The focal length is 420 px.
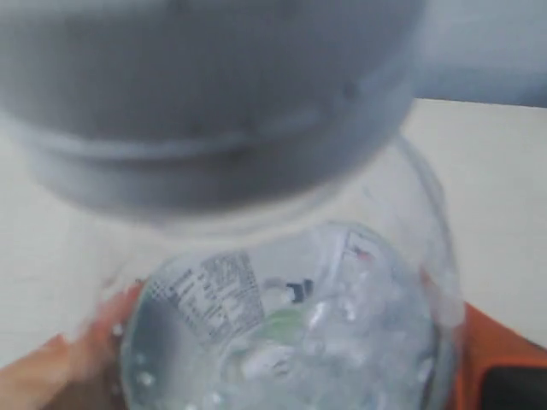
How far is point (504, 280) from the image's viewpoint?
1.448 ft

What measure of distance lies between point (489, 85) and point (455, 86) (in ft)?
0.158

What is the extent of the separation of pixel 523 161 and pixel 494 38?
0.550 ft

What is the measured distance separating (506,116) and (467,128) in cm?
7.2

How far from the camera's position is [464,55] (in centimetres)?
59.3

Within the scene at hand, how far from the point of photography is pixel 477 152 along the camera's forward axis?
0.551 m

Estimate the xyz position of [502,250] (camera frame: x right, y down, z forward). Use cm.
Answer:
(24.8, 6.5, 46.4)

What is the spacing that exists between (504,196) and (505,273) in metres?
0.108

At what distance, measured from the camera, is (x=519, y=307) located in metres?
0.425

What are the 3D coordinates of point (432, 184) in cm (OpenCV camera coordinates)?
(19.0, -0.6, 50.6)

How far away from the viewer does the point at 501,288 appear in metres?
0.435

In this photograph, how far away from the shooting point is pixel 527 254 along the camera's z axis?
0.464 metres

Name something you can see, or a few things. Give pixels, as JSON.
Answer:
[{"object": "white screw cap", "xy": [214, 94]}, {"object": "bottle", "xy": [282, 342]}]

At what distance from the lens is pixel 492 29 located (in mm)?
560

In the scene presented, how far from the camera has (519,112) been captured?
24.14 inches
